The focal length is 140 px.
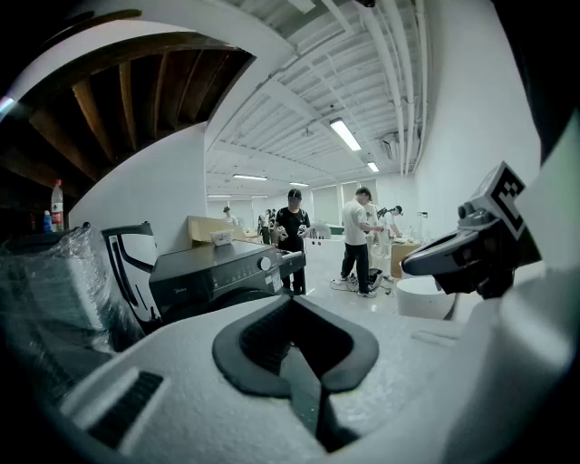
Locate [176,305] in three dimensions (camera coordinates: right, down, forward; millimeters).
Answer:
(-421, 285, 377)

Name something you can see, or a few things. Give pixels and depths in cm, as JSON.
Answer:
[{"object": "washing machine", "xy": [223, 271], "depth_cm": 51.7}]

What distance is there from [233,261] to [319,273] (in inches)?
101.76

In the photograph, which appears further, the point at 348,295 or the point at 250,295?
the point at 348,295

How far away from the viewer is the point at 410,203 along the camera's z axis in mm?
3736

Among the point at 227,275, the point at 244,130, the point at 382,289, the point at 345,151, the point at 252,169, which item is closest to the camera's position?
the point at 227,275

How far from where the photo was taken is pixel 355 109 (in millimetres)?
1617

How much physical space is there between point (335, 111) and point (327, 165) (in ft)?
8.913

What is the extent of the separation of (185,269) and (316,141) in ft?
10.982

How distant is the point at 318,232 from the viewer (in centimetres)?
371.5

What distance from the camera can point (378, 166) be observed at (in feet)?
13.018

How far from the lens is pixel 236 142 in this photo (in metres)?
2.526

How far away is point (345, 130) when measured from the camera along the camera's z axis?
5.805 feet

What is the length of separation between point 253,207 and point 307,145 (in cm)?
394.4

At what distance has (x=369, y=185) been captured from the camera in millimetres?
4650

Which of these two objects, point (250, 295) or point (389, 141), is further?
point (389, 141)

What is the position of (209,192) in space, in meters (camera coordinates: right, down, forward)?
(-3.171, -1.424, 4.842)

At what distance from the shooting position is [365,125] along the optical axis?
79.11 inches
